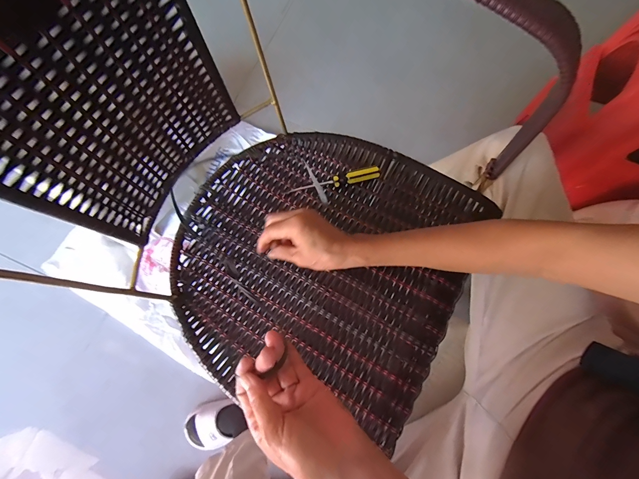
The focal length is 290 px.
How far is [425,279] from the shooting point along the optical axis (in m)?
0.40

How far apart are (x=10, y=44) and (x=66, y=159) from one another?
84 millimetres

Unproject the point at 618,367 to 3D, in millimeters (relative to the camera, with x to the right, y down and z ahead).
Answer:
(298, 128, 293)

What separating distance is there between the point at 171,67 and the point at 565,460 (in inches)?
20.89

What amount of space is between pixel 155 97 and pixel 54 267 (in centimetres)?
88.2

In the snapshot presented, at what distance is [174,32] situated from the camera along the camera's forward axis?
282 millimetres

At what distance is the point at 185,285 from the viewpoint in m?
0.40

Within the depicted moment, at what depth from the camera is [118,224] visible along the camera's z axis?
31.5cm

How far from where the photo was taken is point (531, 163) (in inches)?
17.15

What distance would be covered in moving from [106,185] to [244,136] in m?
0.75

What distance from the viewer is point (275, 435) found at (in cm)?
21.9

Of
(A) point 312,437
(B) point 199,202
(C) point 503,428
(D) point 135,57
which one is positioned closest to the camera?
(A) point 312,437

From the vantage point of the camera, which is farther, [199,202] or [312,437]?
[199,202]

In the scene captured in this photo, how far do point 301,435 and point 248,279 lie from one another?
0.747 feet

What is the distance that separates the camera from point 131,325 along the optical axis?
784 millimetres

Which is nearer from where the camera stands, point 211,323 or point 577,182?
point 211,323

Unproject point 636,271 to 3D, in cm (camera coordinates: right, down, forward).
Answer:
(24.8, 2.5, 22.9)

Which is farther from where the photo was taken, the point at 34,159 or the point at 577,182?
the point at 577,182

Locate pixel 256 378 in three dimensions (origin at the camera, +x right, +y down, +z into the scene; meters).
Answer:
(-0.054, 0.119, 0.251)

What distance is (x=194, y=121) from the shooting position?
1.139 feet

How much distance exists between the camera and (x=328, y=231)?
349mm

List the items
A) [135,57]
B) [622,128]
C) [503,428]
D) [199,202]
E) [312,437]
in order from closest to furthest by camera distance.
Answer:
1. [312,437]
2. [135,57]
3. [503,428]
4. [199,202]
5. [622,128]

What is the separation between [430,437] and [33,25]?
58.5 centimetres
